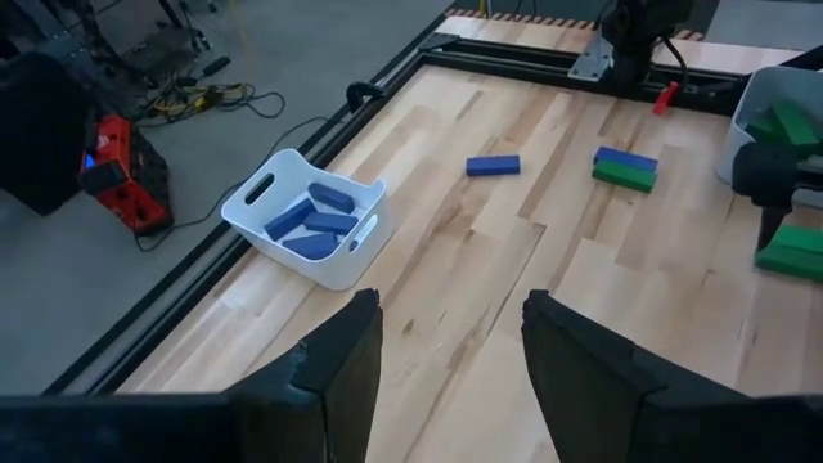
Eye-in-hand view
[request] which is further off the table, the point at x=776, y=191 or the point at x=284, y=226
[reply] The point at x=776, y=191
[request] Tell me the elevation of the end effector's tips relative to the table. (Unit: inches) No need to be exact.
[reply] 13 inches
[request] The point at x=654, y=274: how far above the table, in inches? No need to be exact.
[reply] 0 inches
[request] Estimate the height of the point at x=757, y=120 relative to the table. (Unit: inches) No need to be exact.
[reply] 1 inch
